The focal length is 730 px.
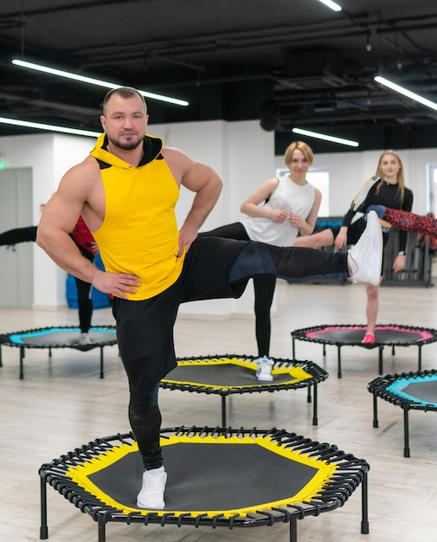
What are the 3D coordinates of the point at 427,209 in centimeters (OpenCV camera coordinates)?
(489, -144, 1694)

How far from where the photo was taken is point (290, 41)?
871 cm

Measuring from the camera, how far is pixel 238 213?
9750 mm

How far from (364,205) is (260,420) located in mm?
1478

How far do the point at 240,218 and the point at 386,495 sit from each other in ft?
22.2

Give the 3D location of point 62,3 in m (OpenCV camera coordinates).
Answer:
(-1.63, -2.80, 7.60)

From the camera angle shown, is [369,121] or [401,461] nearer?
[401,461]

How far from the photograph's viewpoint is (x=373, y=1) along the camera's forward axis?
305 inches

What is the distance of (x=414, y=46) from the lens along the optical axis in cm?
970

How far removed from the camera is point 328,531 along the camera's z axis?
9.26ft

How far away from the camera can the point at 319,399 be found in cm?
505

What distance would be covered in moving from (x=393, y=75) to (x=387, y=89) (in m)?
0.60

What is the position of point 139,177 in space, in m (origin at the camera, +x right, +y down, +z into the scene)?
(-0.28, -0.33, 2.60)

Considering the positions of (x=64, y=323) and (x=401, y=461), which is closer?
(x=401, y=461)

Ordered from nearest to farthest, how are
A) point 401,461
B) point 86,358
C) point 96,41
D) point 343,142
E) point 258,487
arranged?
point 258,487
point 401,461
point 86,358
point 96,41
point 343,142

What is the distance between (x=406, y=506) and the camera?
3.05 meters

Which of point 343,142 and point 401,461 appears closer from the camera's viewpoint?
point 401,461

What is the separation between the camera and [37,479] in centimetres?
343

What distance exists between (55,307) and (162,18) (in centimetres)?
479

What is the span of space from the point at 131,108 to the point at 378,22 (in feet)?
21.0

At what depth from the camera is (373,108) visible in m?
13.4

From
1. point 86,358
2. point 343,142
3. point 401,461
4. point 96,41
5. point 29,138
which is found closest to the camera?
point 401,461

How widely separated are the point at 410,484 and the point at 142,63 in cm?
822
